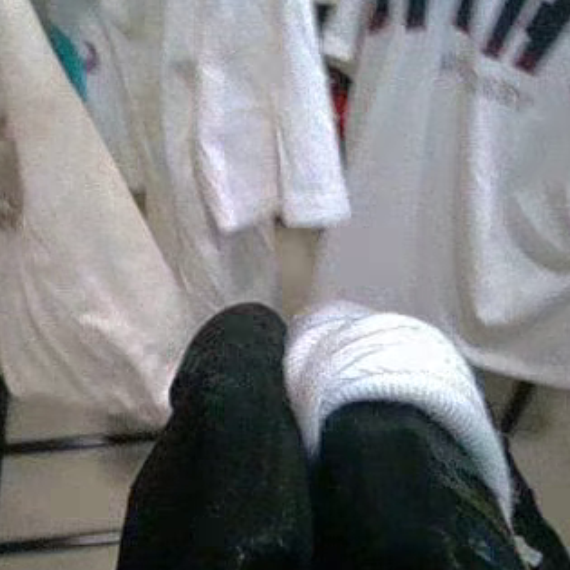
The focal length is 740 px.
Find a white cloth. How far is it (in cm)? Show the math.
Position in the image: (351, 353)
Endpoints: (284, 361), (494, 429)
Size in the image = sqrt((494 - 284)^2 + (429 - 361)^2) = 221 px
Real size ≈ 2.2 cm
Depth = focal length * real size / size in the image = 740 * 2.2 / 221 = 7.4 cm
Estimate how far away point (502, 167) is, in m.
0.641
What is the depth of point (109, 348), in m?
0.432
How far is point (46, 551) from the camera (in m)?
0.836
